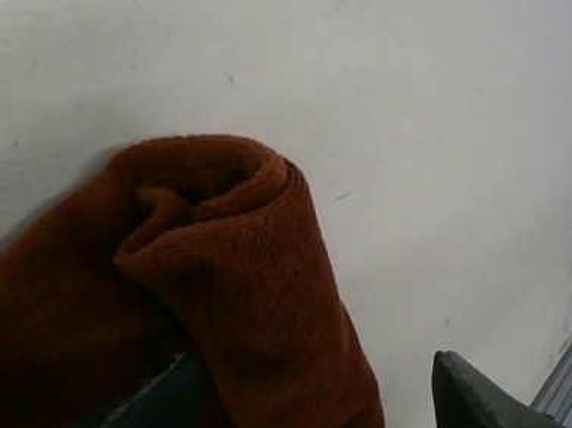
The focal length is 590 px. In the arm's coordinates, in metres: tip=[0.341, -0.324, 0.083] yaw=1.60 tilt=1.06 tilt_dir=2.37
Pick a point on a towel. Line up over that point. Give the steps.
Towel: pixel (234, 269)
Where the gripper would land: (247, 337)
Gap right in the image: about -0.005 m
Gap up in the image: about 0.020 m
Image right, in the arm's axes = (cos(yaw), sin(yaw)) = (cos(1.60), sin(1.60)) = (-0.029, 1.000)
Image up, in the arm's axes = (-sin(yaw), cos(yaw)) = (-1.000, -0.029)
Move = gap right * image right + gap up * image up = -0.005 * (-0.029, 1.000) + 0.020 * (-1.000, -0.029) = (-0.020, -0.006) m
New position = tip + move = (0.341, -0.324) + (-0.020, -0.006) = (0.321, -0.330) m
Distance to move = sqrt((-0.020)^2 + (-0.006)^2) = 0.021 m
Lined up to begin with (within 0.02 m)? 0.021 >= 0.02, so no
